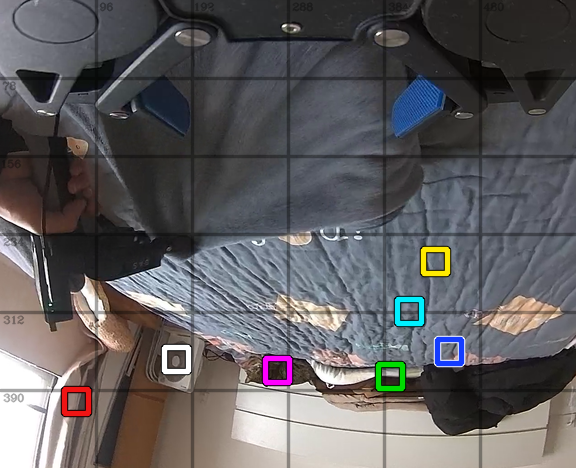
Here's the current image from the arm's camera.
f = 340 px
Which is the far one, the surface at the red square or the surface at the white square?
The surface at the white square is further.
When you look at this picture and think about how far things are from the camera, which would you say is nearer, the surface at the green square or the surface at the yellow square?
The nearer one is the surface at the yellow square.
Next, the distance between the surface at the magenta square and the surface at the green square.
Roughly 0.54 m in a straight line.
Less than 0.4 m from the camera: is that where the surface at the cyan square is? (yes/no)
No.
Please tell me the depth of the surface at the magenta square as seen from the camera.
I'd estimate 1.53 m.
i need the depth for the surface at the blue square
I'd estimate 0.95 m.
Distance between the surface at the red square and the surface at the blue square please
Roughly 1.70 m in a straight line.
